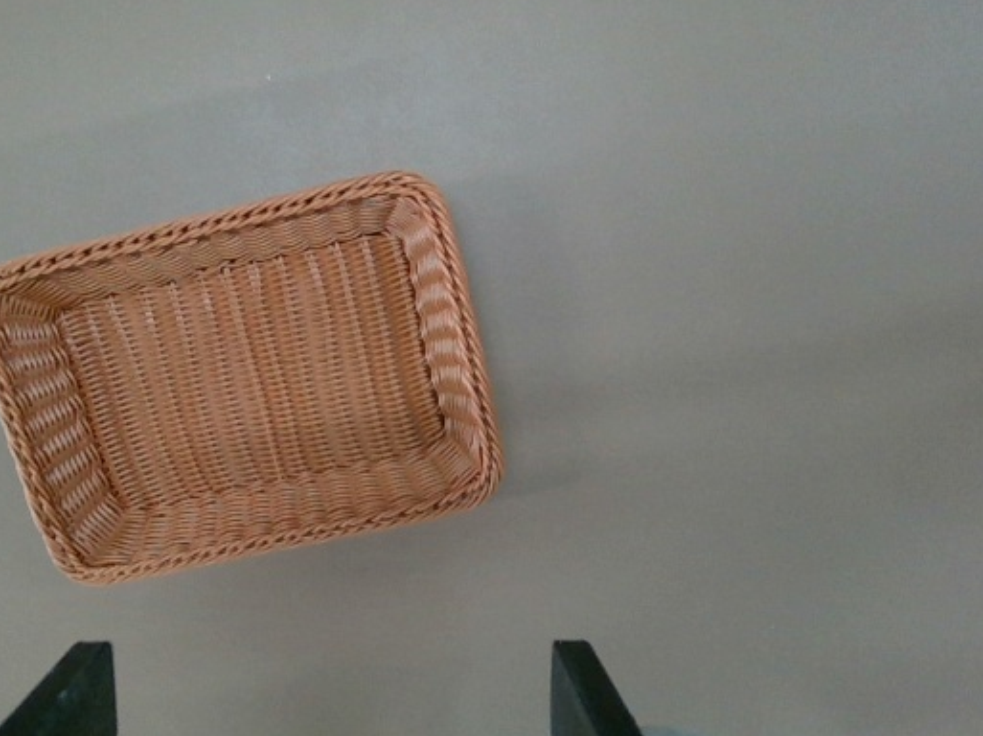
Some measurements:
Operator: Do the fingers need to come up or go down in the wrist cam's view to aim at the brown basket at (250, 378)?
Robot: up
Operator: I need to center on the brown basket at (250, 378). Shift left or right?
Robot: left
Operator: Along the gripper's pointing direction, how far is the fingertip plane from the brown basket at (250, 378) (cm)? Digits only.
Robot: 42.2
